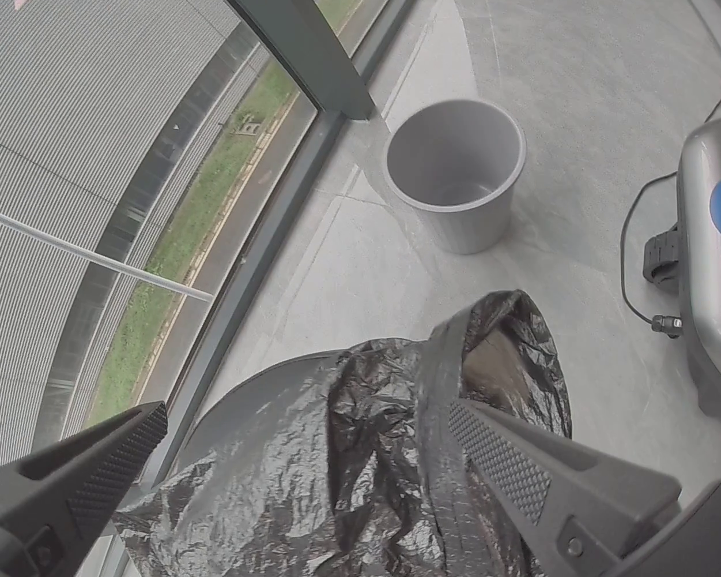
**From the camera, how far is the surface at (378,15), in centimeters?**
The depth is 87.0 centimeters.

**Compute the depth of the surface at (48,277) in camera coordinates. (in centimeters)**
Its depth is about 36.6 centimeters.

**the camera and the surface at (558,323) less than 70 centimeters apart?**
yes

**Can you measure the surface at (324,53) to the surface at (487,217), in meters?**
Somewhere around 0.533 meters.

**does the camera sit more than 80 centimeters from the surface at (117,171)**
no

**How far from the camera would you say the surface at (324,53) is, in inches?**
The depth is 22.7 inches.

